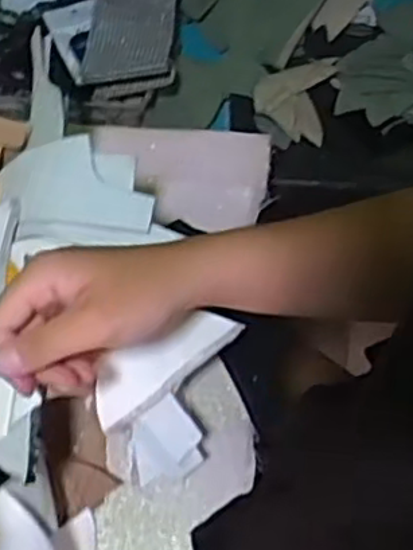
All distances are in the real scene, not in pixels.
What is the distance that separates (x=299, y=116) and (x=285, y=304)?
464 mm

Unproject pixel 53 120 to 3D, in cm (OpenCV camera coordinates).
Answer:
(-11.3, -11.4, 59.1)

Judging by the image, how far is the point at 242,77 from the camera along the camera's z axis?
933 mm

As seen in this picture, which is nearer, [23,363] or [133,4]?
[23,363]

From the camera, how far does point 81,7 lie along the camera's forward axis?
0.87 metres

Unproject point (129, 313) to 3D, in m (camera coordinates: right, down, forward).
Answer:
(-0.038, 0.018, 0.405)

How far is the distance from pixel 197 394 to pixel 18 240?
186 mm

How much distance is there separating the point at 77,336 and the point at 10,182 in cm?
20.6

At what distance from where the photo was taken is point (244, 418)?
0.64m

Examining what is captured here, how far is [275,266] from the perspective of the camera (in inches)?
17.84

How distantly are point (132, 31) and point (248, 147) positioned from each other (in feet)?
0.73

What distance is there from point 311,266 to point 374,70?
0.54 m

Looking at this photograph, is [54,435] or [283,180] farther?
[283,180]

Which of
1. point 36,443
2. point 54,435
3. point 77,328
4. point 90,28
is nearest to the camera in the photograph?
point 77,328

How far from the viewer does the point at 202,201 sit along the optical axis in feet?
2.31

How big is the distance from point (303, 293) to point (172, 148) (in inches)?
11.33

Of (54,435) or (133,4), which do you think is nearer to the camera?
(54,435)

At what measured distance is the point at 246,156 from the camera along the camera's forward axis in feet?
2.39

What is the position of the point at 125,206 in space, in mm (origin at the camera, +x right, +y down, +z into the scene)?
(-53, -45, 534)

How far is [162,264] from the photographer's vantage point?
43.0cm

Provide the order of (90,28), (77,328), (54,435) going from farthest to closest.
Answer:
1. (90,28)
2. (54,435)
3. (77,328)

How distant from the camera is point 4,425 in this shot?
1.645ft

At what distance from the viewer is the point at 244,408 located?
645 mm
